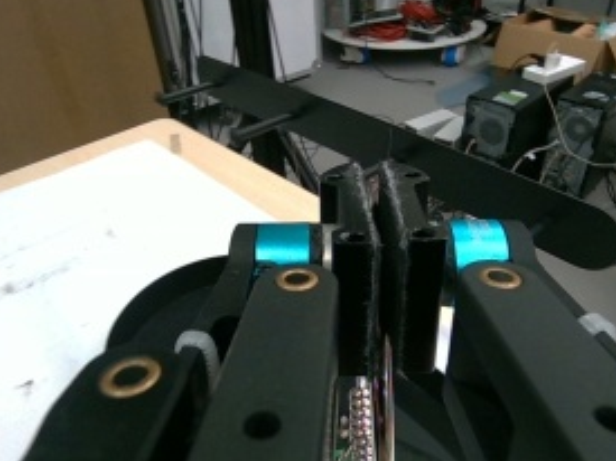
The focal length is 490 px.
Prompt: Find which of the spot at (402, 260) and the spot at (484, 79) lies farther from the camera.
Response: spot at (484, 79)

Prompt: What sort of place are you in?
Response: A cluttered lab or workshop

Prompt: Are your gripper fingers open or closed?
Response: Closed, or very nearly

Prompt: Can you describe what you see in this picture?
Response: My black gripper with shiny blue bands is in front of a white-topped table with a wooden edge, with a long black bar, computer towers, a cardboard box and cables in the room behind.

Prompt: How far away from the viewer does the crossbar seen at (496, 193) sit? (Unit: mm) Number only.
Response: 183

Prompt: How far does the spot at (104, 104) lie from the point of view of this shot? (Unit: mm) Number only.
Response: 1849

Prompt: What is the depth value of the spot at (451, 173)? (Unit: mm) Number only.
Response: 195

